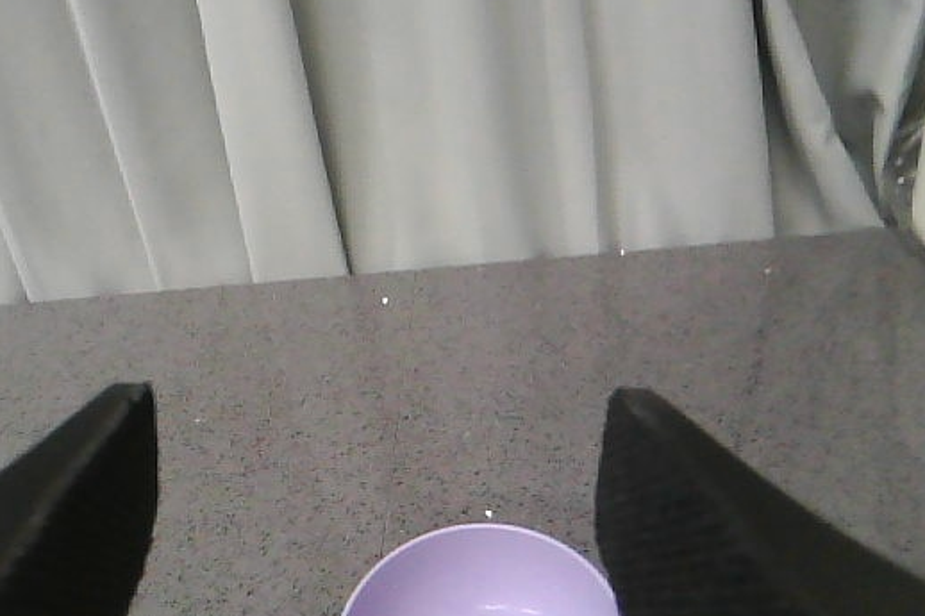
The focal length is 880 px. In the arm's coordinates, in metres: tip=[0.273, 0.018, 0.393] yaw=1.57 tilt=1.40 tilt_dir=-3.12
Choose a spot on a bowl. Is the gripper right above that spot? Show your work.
Bowl: at (486, 604)
Going straight down, the gripper lands: below the image
Offset right in the image ~ 0.017 m
Offset up in the image ~ 0.209 m
Image right, in the arm's axes = (cos(yaw), sin(yaw)) = (cos(1.57), sin(1.57)) = (0.001, 1.000)
Image up, in the arm's axes = (-sin(yaw), cos(yaw)) = (-1.000, 0.001)
Move = offset right * image right + offset up * image up = 0.017 * (0.001, 1.000) + 0.209 * (-1.000, 0.001) = (-0.209, 0.017) m
Target = tip + move = (0.273, 0.018) + (-0.209, 0.017) = (0.064, 0.035) m
Length of the move = sqrt((-0.209)**2 + 0.017**2) = 0.210 m
Lined up (within 0.02 m)? 0.210 >= 0.02, so no
